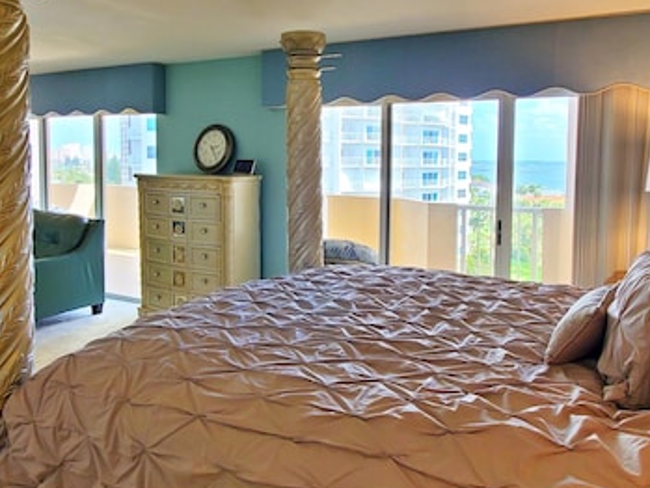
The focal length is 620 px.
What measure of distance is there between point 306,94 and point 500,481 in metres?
2.91

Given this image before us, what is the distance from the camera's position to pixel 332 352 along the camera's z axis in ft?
6.26

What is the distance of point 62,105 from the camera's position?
6429 millimetres

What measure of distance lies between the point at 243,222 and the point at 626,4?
125 inches

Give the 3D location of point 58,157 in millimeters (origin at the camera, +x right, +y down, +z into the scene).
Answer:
(-2952, -964, 6906)

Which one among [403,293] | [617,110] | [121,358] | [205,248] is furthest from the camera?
[205,248]

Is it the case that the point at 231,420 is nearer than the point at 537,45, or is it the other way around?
the point at 231,420

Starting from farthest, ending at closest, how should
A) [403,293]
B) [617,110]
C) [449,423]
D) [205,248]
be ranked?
[205,248] → [617,110] → [403,293] → [449,423]

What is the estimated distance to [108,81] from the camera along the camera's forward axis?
6035mm

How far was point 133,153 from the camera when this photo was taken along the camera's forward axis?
6337mm

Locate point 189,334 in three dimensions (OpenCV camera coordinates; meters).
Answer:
(-0.45, 0.30, 2.05)

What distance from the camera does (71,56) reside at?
17.9ft

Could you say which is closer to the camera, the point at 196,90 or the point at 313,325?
the point at 313,325

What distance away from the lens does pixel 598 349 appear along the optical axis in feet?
5.88

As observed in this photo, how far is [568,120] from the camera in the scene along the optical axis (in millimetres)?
4037

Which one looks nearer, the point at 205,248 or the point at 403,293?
the point at 403,293

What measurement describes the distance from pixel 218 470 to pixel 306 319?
32.5 inches

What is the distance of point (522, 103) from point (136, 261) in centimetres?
451

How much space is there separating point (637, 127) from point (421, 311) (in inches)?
90.1

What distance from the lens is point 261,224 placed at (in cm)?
543

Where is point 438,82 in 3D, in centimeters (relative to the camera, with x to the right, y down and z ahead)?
(80, -113, 428)

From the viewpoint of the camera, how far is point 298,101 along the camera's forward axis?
3.80m

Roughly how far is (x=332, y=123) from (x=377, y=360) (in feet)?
11.6
